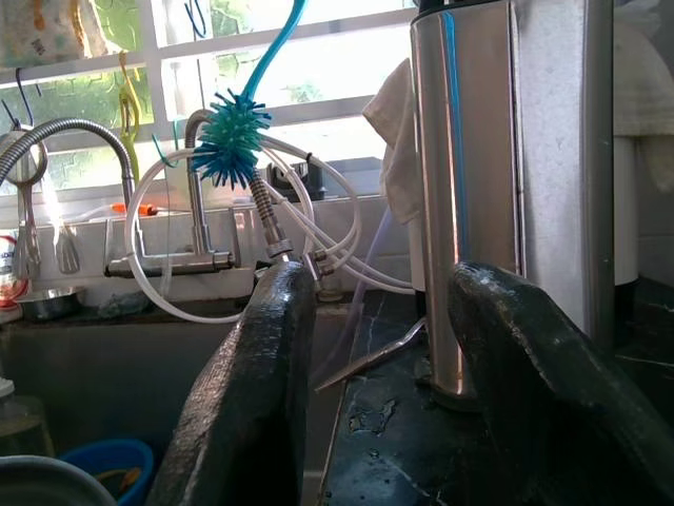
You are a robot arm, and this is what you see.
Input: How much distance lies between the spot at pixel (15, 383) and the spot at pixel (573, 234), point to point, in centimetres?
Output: around 72.6 centimetres
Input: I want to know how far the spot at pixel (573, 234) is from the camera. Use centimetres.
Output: around 23.5 centimetres
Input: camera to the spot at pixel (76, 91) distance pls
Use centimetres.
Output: around 62.9 centimetres
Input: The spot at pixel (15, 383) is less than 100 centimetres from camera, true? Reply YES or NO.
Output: YES
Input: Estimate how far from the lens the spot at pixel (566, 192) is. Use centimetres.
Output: around 23.2 centimetres
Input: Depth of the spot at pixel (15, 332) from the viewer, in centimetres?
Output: around 59.3 centimetres
